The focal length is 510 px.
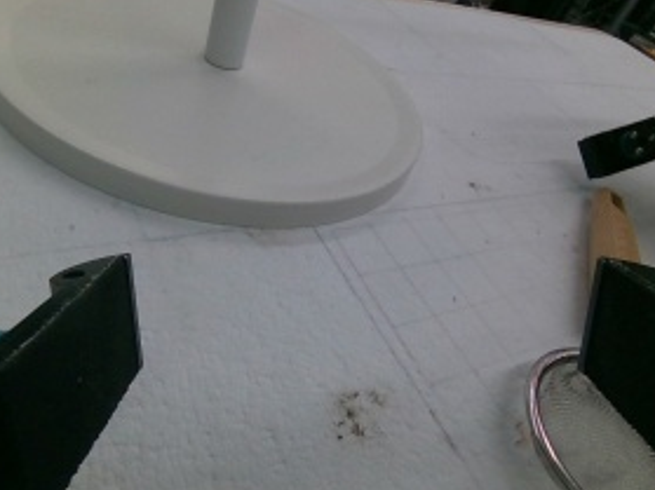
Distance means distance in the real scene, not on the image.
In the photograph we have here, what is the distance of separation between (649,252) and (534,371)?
0.148 meters

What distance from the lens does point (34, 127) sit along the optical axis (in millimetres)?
176

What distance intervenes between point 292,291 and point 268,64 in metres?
0.146

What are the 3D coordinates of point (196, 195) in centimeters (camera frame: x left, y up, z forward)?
(4.6, 1.7, 17.8)

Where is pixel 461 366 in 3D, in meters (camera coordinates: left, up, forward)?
(-0.046, -0.042, 0.175)

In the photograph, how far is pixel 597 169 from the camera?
11.59 inches

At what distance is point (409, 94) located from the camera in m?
0.325

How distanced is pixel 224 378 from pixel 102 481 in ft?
0.132

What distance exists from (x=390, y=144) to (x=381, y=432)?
0.148 metres

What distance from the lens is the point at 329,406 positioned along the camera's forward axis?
0.147 meters

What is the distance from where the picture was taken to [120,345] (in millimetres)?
79

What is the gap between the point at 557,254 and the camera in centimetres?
24.7

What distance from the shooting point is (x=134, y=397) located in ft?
0.426

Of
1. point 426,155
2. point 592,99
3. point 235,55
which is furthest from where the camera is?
point 592,99

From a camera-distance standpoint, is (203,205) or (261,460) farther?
(203,205)

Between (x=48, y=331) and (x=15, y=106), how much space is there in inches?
6.03

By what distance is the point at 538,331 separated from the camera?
0.202m

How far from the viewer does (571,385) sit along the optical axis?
0.610ft

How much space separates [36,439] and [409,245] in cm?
17.2

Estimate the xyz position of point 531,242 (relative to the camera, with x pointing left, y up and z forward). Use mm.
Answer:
(-98, 1, 247)

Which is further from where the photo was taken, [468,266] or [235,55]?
[235,55]

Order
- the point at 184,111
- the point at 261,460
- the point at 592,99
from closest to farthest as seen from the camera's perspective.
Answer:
1. the point at 261,460
2. the point at 184,111
3. the point at 592,99

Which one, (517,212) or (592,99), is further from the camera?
(592,99)
